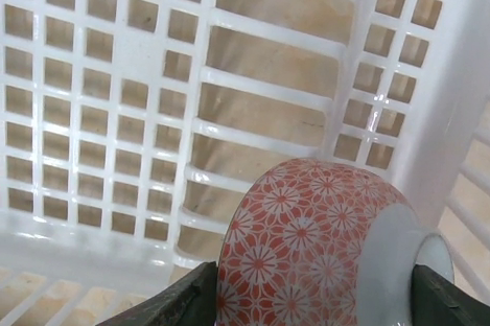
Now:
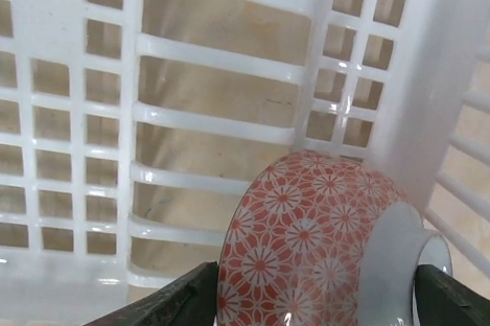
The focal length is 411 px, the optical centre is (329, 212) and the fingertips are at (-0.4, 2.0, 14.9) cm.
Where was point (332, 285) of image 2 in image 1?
[330, 281]
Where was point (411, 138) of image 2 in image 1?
[427, 164]
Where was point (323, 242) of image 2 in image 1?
[320, 240]
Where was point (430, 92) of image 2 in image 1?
[446, 126]
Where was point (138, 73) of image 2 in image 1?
[199, 95]
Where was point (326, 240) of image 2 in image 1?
[323, 238]
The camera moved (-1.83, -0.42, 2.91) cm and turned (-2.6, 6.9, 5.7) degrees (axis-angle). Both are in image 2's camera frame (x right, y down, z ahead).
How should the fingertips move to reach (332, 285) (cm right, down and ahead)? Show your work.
In image 1: (330, 281)
Lens distortion: small
Corrected for the turn = (330, 281) rotated by (2.6, -6.9, -5.7) degrees = (286, 264)
Parallax in x = 286 - 332 = -46 px
Pixels from centre = 286 - 329 = -43 px
Depth = (focal length * move right - pixels from centre * move ahead) / parallax = (411 * (-1.83) - (-43) * 2.91) / (-46) = (-752.13 - (-125.13)) / (-46) = -627 / (-46) = 13.6 cm
Right of the camera = (x - centre x) * depth / focal length = (332 - 329) * 13.6 / 411 = 0.1 cm
Down from the camera = (y - centre y) * depth / focal length = (285 - 212) * 13.6 / 411 = 2.4 cm
From the fingertips = (right, down, depth) - fingertips = (0.1, 2.4, 13.6) - (-0.4, 2.0, 14.9) = (0.5, 0.4, -1.3) cm
Between the fingers? yes
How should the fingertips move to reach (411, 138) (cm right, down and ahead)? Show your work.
In image 1: (427, 164)
Lens distortion: small
Corrected for the turn = (427, 164) rotated by (2.6, -6.9, -5.7) degrees = (370, 139)
Parallax in x = 370 - 411 = -41 px
Pixels from centre = 370 - 329 = 41 px
Depth = (focal length * move right - pixels from centre * move ahead) / parallax = (411 * (-1.83) - 41 * 2.91) / (-41) = (-752.13 - 119.31) / (-41) = -871.44 / (-41) = 21.3 cm
Right of the camera = (x - centre x) * depth / focal length = (411 - 329) * 21.3 / 411 = 4.2 cm
Down from the camera = (y - centre y) * depth / focal length = (138 - 212) * 21.3 / 411 = -3.8 cm
From the fingertips = (right, down, depth) - fingertips = (4.2, -3.8, 21.3) - (-0.4, 2.0, 14.9) = (4.6, -5.8, 6.4) cm
Between the fingers? no
